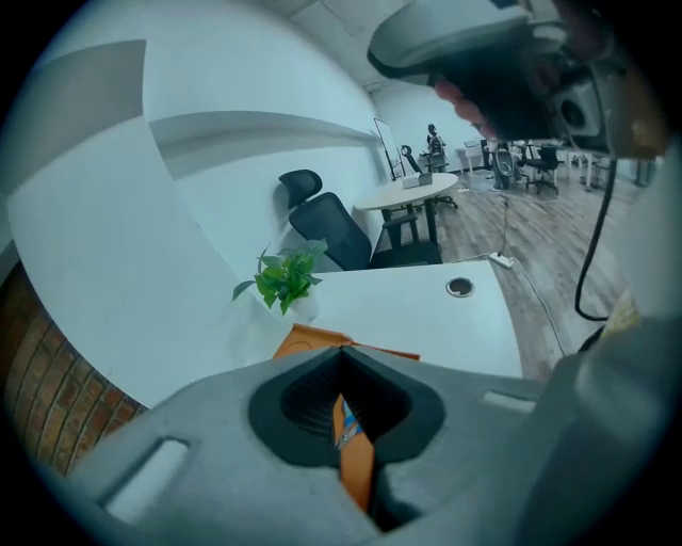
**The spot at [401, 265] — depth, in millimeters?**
991 mm

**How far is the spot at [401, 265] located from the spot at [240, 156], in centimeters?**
106.9 cm

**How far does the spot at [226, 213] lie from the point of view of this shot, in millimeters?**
543 mm

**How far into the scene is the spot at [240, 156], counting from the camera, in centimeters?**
57.8 cm

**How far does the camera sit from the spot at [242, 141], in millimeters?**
576 mm

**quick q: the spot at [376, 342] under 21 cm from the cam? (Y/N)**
N

